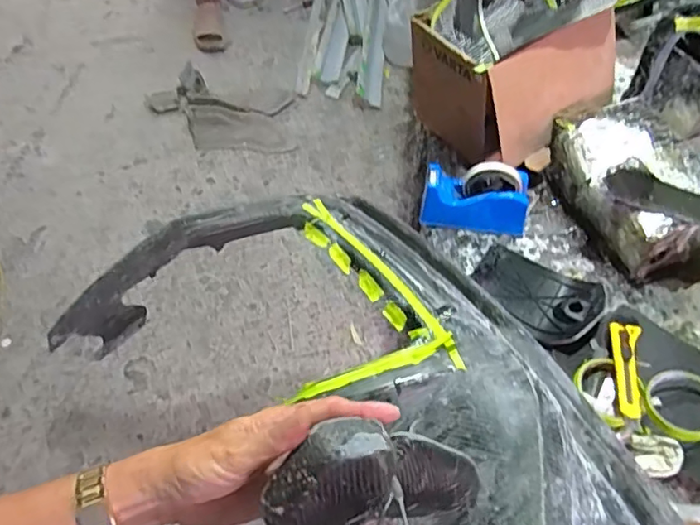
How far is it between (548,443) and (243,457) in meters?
0.30

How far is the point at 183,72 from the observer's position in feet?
7.10

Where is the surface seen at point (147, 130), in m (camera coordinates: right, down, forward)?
(-0.754, -0.494, 2.119)

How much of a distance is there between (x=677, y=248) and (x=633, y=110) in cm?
22.8

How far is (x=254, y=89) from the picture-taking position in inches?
86.51

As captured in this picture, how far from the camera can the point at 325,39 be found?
236.7 cm

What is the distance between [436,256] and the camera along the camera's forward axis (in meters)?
0.75

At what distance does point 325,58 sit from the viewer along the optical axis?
2.27m

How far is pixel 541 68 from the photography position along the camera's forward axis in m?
0.78

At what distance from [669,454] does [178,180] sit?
1758mm

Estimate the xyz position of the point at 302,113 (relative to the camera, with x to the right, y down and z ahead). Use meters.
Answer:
(-0.179, -0.574, 2.142)

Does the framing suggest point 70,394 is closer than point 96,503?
No

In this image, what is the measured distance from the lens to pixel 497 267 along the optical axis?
2.626 ft

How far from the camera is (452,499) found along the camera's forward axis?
463 mm

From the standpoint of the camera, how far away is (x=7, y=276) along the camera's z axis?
5.865 feet

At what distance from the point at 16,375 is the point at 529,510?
1571 millimetres

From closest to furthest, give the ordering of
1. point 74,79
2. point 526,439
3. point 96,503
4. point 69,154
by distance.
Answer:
point 96,503 < point 526,439 < point 69,154 < point 74,79

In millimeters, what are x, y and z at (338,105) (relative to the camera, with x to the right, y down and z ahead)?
(-42, -606, 2132)

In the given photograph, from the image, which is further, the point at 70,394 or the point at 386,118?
the point at 386,118

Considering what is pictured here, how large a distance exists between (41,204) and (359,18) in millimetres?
1422

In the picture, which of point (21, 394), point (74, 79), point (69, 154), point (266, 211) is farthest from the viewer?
point (74, 79)

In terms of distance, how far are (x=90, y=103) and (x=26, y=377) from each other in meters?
1.10
